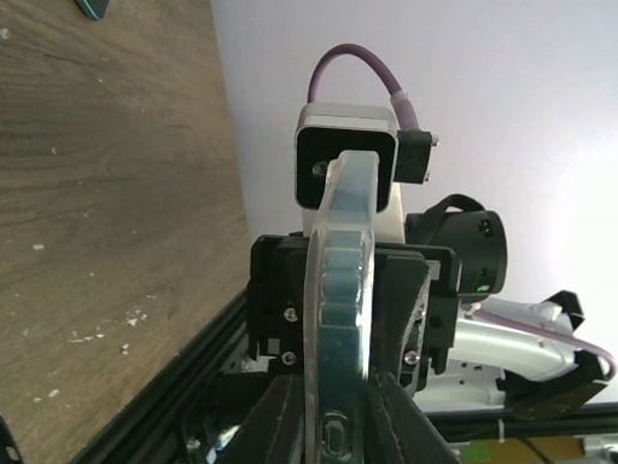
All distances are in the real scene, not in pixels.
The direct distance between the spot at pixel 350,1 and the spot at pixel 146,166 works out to 47.6 centimeters.
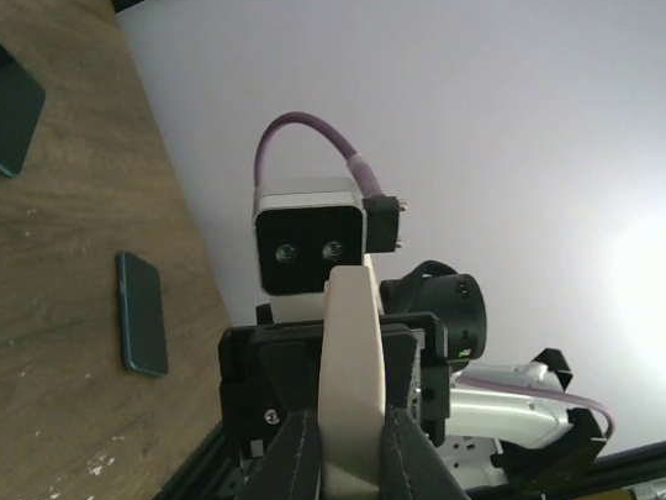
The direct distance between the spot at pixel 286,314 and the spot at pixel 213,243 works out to 62.8 centimeters.
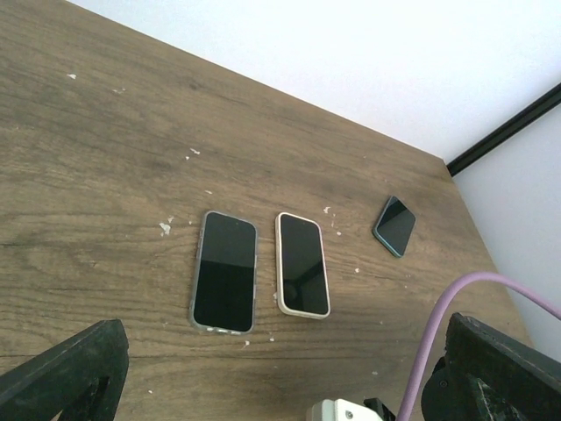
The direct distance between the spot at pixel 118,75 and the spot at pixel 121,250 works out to 28.2 centimeters.
